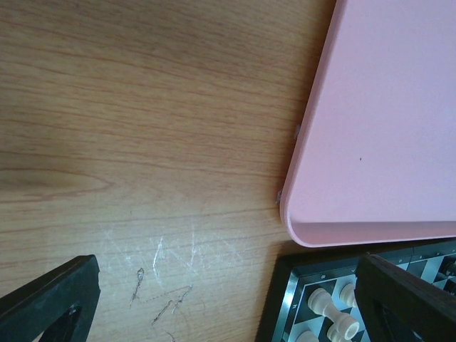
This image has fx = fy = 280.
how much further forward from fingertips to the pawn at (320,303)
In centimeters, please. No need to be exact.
Close to 6 cm.

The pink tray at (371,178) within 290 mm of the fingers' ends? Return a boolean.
True

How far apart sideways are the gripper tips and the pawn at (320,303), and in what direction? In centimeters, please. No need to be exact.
Maybe 6 cm to the right.

